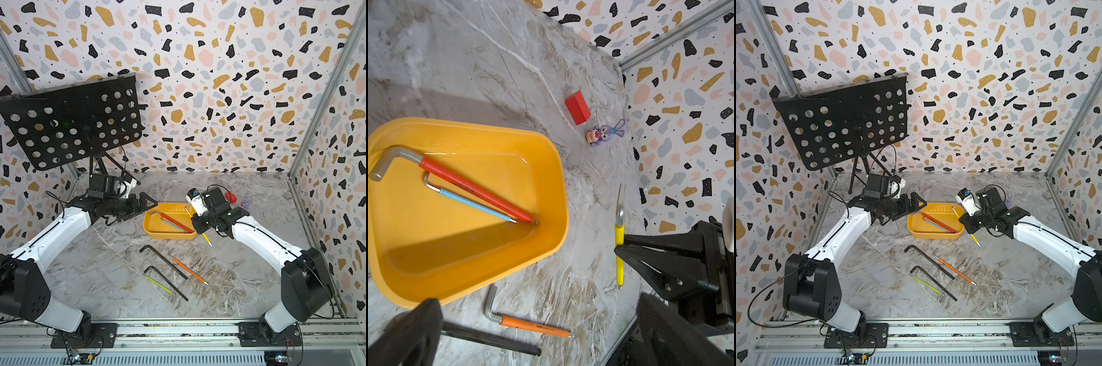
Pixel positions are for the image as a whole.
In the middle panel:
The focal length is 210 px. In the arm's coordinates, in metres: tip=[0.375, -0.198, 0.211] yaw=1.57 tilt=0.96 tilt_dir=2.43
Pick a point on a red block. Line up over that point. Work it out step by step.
Red block: pixel (577, 106)
Going straight down, the gripper lands at: (423, 265)
Gap right in the picture: about 0.259 m
Gap up in the picture: about 0.280 m
Picture right, in the arm's axes = (cos(yaw), sin(yaw)) = (cos(1.57), sin(1.57)) = (0.001, 1.000)
Picture up, in the arm's axes = (-sin(yaw), cos(yaw)) = (-1.000, 0.001)
Move = gap right * picture right + gap up * picture up = 0.259 * (0.001, 1.000) + 0.280 * (-1.000, 0.001) = (-0.280, 0.259) m
Goal = tip + move = (0.375, -0.198) + (-0.280, 0.259) = (0.095, 0.061) m
Distance to move = sqrt((-0.280)^2 + 0.259^2) = 0.381 m
Lined up before the move (within 0.02 m)? 0.381 >= 0.02, so no
